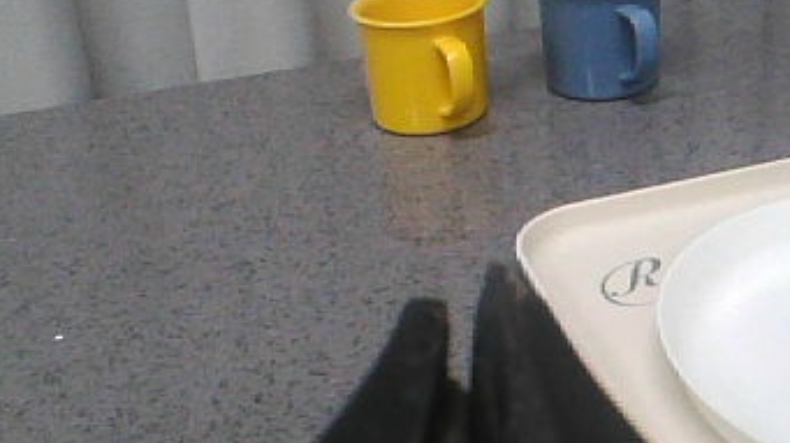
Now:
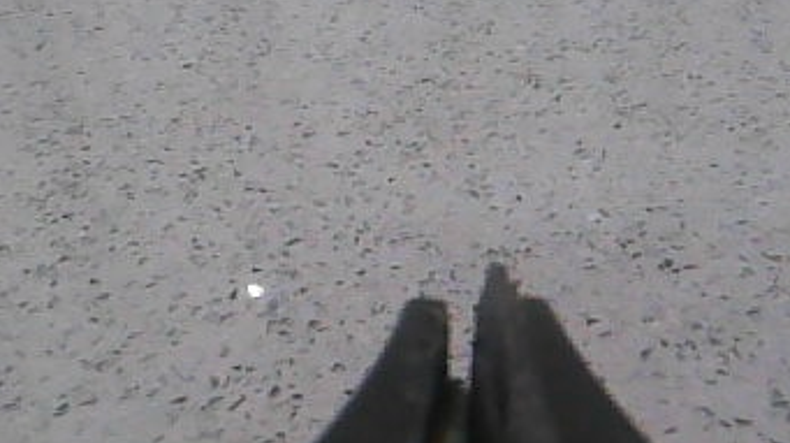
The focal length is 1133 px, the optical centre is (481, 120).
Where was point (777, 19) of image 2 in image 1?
out of view
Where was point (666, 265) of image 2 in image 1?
out of view
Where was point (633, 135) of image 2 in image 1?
out of view
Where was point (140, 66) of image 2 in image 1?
out of view
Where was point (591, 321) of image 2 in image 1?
out of view
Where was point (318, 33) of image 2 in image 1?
out of view
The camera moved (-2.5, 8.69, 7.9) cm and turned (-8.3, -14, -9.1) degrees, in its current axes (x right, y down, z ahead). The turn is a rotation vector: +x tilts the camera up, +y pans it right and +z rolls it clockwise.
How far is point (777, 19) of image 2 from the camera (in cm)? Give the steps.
Match in image 1: out of view, so can't triangulate
Estimated depth ≈ 31.3 cm
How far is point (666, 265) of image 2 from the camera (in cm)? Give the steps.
Match in image 1: out of view, so can't triangulate
Estimated depth ≈ 22.1 cm
